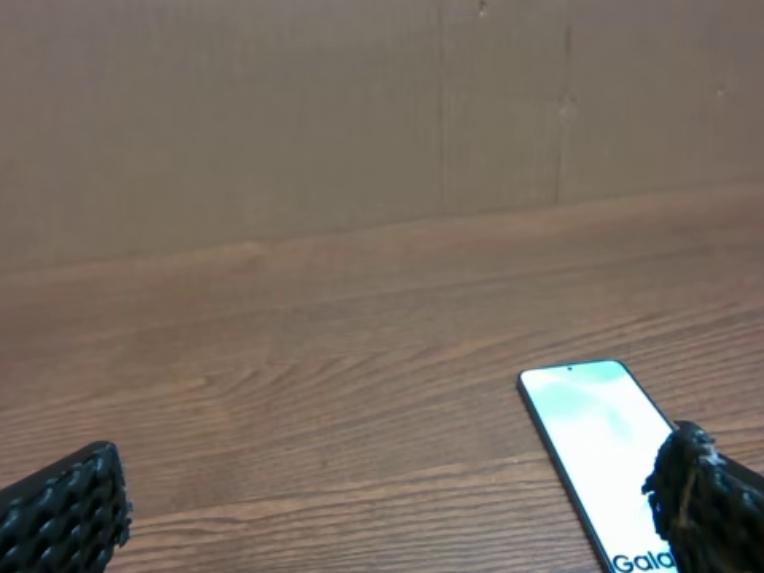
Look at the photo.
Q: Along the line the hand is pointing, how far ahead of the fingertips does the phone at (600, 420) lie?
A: 7.0 in.
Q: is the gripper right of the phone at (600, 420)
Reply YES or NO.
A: NO.
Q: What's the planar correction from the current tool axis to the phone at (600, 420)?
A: 5.4 in right / 5.5 in down.
